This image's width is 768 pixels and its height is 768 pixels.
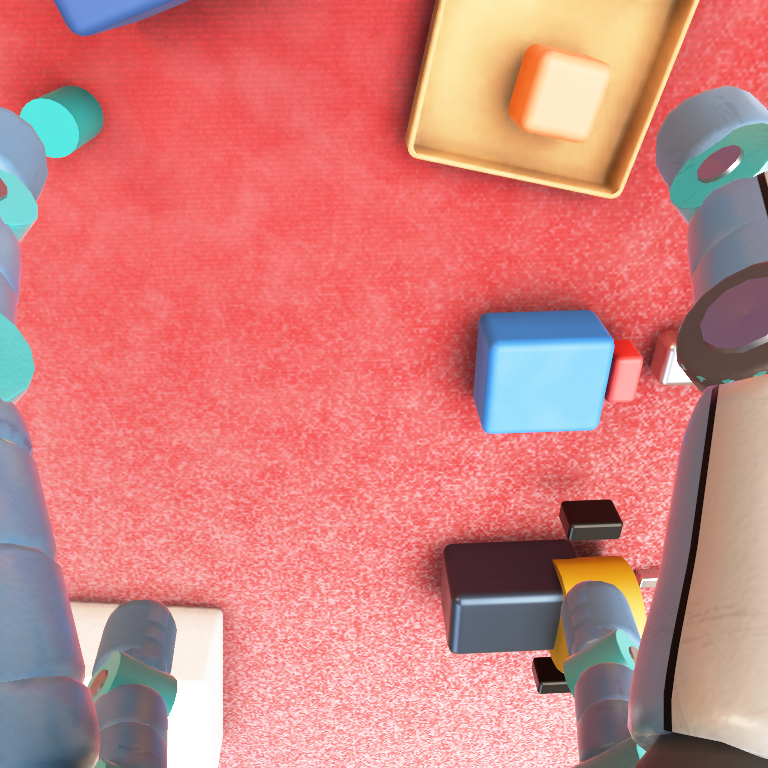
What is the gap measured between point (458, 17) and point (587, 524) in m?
0.427

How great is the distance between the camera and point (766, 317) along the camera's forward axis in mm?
60

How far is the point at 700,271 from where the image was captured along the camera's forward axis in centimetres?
7.3

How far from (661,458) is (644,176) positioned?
0.287m

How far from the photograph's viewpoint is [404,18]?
0.439 m

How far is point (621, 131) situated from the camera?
480mm

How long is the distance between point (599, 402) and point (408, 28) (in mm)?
315

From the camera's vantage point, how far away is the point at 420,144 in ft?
1.566

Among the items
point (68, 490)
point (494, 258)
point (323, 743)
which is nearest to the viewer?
point (494, 258)

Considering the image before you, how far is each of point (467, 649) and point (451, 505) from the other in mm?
148

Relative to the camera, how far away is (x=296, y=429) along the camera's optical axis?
24.29 inches

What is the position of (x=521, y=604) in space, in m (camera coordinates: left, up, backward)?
(-0.134, -0.214, -0.643)

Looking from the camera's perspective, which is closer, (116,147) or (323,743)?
(116,147)

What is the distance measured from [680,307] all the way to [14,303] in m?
0.577

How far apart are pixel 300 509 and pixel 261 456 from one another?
0.252 feet

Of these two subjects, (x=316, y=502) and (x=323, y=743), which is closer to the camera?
(x=316, y=502)

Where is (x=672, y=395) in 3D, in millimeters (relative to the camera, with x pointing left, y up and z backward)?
(-268, -11, -615)

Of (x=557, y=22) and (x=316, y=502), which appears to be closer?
(x=557, y=22)

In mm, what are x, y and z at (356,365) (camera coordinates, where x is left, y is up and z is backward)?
(24, 16, -582)

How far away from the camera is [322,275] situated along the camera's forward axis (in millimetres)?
535

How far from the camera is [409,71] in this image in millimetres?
457

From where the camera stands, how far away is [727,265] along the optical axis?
68mm

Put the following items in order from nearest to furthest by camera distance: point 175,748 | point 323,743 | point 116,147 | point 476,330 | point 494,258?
point 116,147 < point 494,258 < point 476,330 < point 175,748 < point 323,743
